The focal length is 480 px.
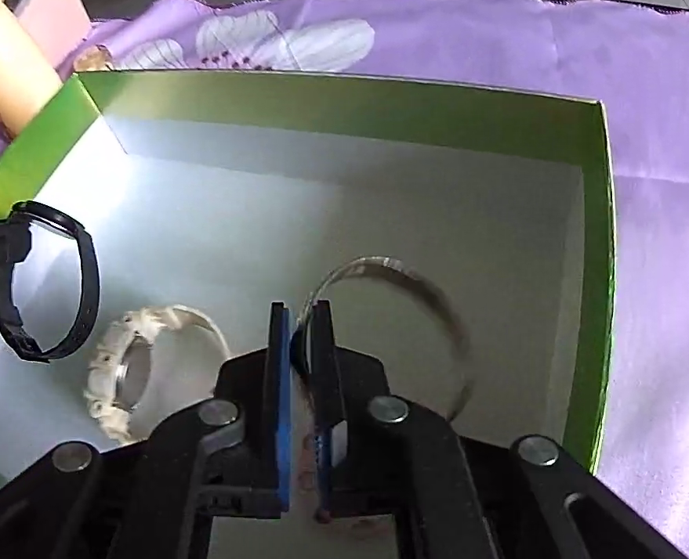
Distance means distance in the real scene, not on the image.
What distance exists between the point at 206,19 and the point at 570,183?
1.143ft

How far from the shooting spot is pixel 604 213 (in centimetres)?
13.8

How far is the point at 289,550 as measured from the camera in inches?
6.42

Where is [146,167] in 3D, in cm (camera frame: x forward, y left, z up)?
(28.2, 12.6, 6.8)

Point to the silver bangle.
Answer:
[418, 279]

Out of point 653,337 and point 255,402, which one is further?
point 653,337

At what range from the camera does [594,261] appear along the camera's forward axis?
0.476 ft

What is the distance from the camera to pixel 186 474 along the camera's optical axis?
0.07 meters

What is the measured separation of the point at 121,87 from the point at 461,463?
0.824 ft

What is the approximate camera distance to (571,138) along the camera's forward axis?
173 millimetres

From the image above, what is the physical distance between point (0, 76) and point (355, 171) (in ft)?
0.93

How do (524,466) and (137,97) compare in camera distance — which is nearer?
(524,466)

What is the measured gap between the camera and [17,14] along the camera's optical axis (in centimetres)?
31.4

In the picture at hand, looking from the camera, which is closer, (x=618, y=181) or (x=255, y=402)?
(x=255, y=402)

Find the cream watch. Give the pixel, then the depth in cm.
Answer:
(144, 358), 19.6 cm

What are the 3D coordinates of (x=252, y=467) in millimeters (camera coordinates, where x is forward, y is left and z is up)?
(76, 15, -32)

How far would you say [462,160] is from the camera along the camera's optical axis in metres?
0.20

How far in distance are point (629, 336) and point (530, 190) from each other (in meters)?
0.08

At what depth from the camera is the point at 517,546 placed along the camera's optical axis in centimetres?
6.4
